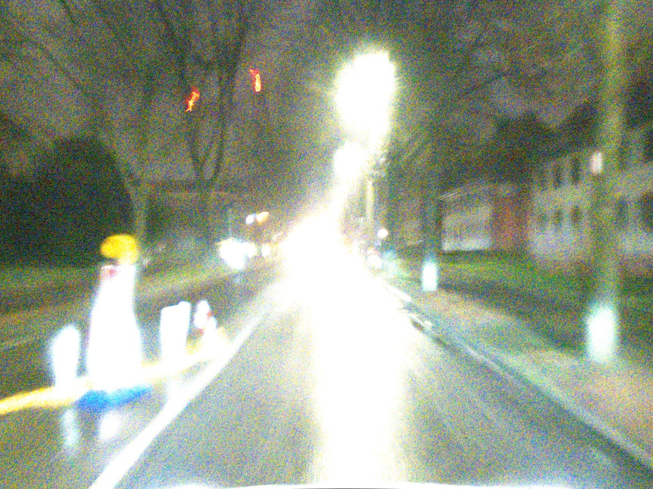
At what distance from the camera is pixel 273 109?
36.0 m

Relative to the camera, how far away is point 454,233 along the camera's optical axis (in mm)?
76631

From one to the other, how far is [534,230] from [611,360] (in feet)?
140

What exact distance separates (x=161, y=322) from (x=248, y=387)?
44.7 inches

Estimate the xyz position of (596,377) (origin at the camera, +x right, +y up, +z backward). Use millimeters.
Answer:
(2727, -1280, -6580)

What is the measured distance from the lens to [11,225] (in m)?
32.8

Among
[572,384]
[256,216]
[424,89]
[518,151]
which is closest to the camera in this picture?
[572,384]

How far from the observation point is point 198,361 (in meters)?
7.25

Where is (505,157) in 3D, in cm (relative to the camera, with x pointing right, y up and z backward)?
(779, 363, -2847)

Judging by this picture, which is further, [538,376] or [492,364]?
[492,364]

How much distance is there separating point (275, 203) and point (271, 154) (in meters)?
5.01

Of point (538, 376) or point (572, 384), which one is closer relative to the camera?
point (572, 384)

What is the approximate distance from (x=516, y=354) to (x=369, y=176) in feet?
107

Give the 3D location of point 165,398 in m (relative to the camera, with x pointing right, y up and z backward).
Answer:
(-1.55, -1.42, -6.41)

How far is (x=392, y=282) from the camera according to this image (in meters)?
22.6

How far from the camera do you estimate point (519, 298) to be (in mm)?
15351

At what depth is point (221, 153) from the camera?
31851mm

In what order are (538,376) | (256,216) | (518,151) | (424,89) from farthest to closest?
(256,216) > (518,151) > (424,89) > (538,376)

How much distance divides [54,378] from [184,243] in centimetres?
173

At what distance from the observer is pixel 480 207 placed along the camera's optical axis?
211 feet

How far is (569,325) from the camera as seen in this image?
10511 mm

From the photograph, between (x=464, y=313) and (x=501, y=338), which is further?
(x=464, y=313)

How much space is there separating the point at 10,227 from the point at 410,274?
65.0ft
